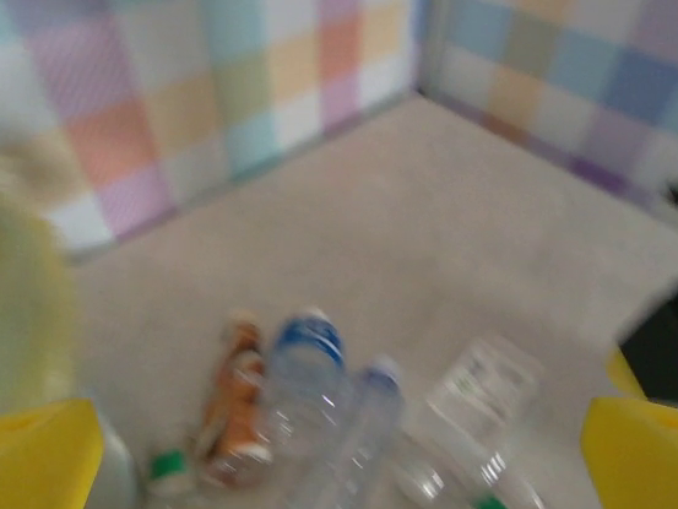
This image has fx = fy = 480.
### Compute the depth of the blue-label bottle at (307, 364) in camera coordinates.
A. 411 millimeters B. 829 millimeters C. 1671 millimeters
A

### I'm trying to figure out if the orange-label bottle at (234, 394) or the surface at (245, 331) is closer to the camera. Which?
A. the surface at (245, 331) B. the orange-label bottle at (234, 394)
B

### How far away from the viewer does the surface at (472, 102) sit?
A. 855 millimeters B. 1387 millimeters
A

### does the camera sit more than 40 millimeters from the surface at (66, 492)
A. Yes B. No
A

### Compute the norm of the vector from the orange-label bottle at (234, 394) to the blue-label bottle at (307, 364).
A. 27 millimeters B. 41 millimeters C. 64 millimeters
C

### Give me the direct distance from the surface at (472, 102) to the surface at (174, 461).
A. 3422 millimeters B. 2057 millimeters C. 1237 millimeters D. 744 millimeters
D

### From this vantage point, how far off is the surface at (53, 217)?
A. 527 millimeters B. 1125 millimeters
A

